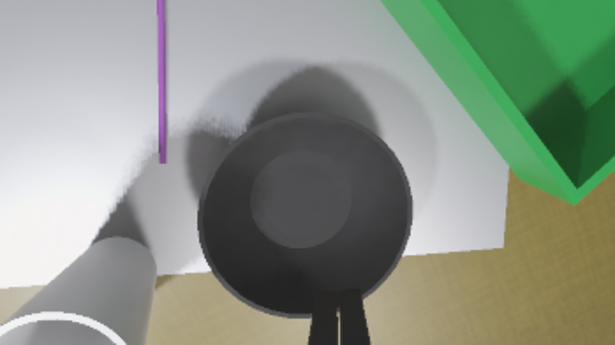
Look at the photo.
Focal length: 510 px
how about the spot at pixel (115, 190), is it farther than 20 cm from the camera
Yes or no? yes
What's the camera depth reading for the bin located at (580, 2) in centimetres? approximately 32.1 cm
Measure the straight-line distance from the bin located at (580, 2) to the bowl located at (303, 212). Give it in centimetres. approximately 22.7 cm
In this photo, does the bowl located at (303, 212) lie less than 18 cm from the point the shot was taken from? Yes or no? no
Camera-to-spot at pixel (312, 16) range in centimetres? approximately 30.7 cm
